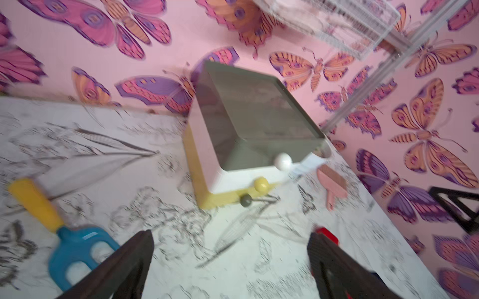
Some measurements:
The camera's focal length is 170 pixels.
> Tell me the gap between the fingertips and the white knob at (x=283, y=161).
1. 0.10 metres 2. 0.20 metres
2
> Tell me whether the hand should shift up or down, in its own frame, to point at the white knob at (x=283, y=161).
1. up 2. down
2
